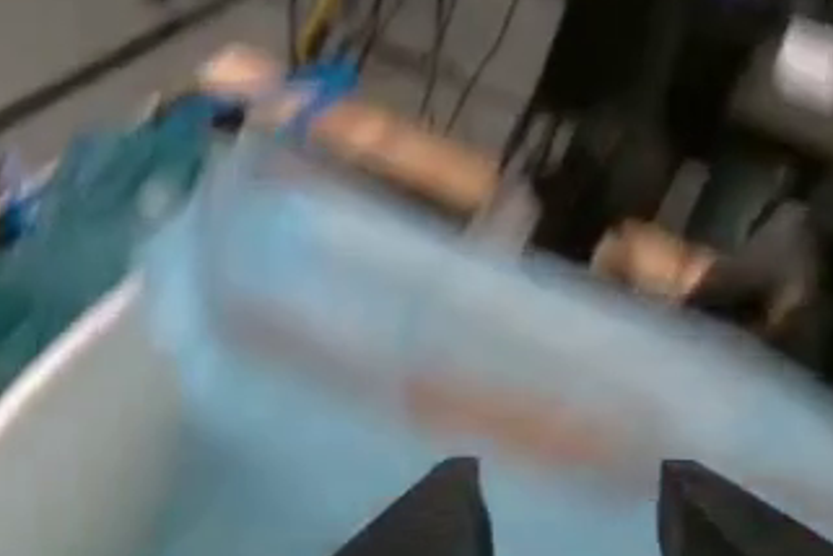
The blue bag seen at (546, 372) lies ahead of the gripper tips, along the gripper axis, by 15.2 cm.
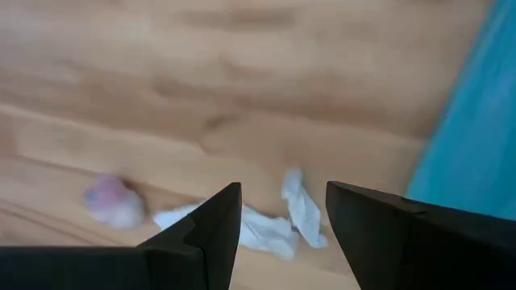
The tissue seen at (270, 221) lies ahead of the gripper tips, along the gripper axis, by 9.7 cm.
